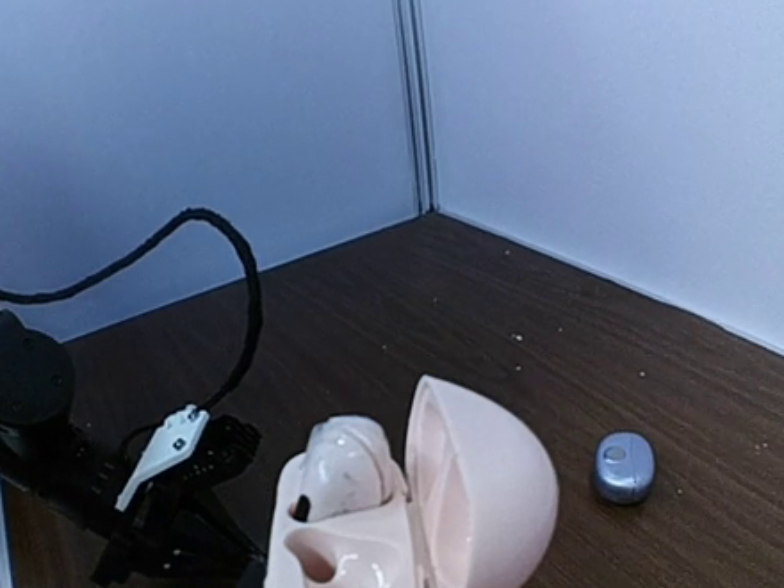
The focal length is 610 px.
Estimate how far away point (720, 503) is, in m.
0.361
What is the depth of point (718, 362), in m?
0.509
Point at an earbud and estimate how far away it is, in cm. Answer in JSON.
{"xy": [346, 465], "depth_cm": 8.6}
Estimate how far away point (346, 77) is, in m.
0.889
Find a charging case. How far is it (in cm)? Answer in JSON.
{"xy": [460, 533], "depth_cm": 7.1}
